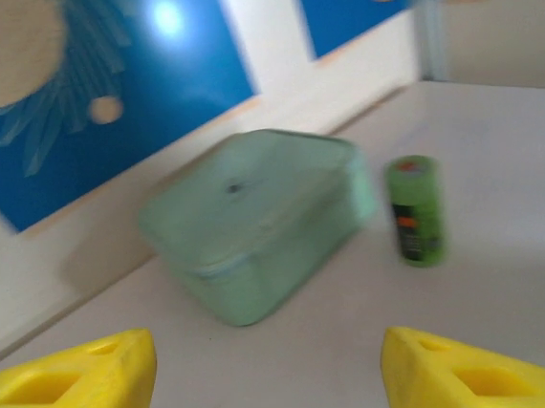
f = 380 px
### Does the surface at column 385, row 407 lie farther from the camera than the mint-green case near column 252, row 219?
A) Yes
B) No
B) No

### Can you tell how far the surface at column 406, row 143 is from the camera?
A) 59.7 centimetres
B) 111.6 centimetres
A) 59.7 centimetres

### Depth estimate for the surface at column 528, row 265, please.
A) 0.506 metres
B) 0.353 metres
B) 0.353 metres

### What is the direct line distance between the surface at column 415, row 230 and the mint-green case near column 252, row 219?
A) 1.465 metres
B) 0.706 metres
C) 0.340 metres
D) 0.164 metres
D) 0.164 metres

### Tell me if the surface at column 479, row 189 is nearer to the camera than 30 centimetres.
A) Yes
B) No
B) No

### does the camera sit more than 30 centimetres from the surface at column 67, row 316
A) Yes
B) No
A) Yes

